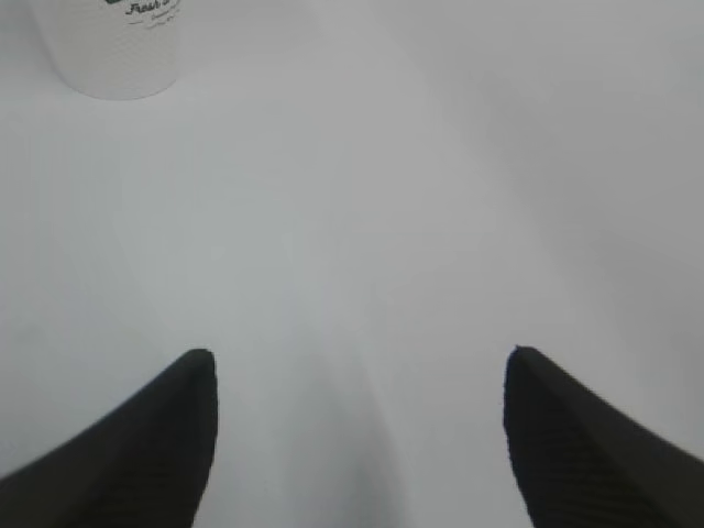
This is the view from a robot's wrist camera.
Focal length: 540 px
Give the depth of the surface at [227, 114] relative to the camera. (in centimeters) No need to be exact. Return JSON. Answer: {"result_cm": 27}
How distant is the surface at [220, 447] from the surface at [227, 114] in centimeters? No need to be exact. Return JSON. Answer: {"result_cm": 16}
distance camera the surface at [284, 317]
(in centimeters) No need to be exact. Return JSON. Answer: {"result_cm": 20}
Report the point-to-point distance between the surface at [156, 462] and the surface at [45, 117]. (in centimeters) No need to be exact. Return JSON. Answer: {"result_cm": 21}
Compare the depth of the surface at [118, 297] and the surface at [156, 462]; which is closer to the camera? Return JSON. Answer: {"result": "surface at [156, 462]"}
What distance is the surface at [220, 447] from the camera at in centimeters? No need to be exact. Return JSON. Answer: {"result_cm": 17}
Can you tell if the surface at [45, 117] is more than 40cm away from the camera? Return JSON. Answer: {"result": false}
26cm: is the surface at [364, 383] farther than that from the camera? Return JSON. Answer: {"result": false}
